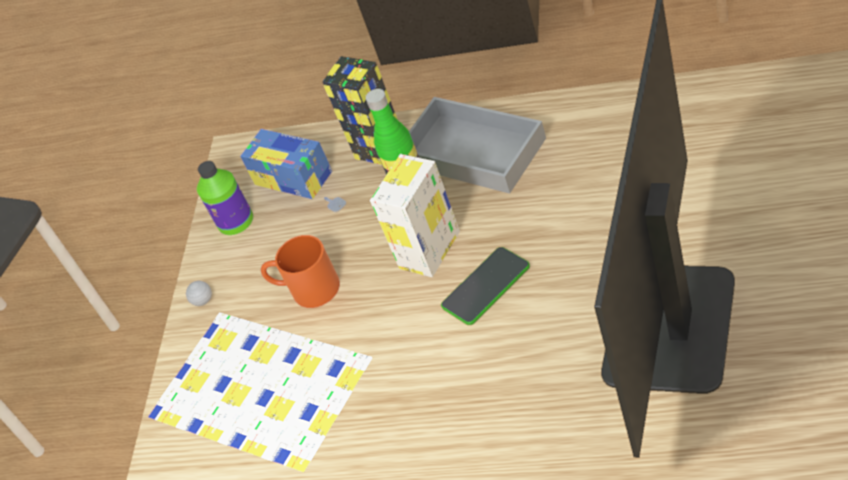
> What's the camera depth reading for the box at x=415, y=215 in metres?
The depth of the box at x=415, y=215 is 1.96 m.
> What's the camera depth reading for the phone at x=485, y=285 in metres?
The depth of the phone at x=485, y=285 is 2.00 m.
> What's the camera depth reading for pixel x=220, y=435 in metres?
The depth of pixel x=220, y=435 is 1.96 m.
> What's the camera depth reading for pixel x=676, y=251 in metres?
The depth of pixel x=676, y=251 is 1.74 m.
